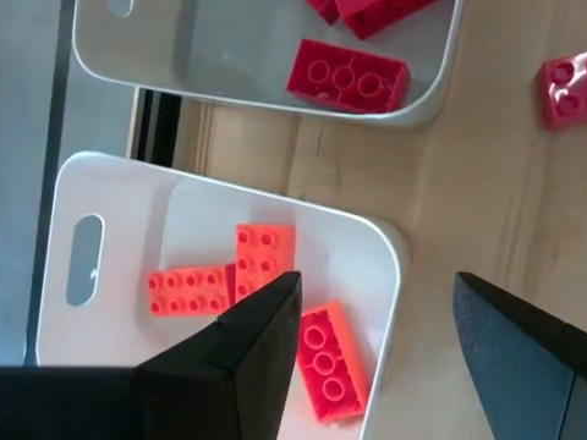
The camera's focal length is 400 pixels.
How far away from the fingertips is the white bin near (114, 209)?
About 8.2 in.
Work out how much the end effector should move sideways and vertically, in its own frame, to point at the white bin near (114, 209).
Left: 6.2 in, down: 0.8 in.
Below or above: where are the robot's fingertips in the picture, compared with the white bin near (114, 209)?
Below.
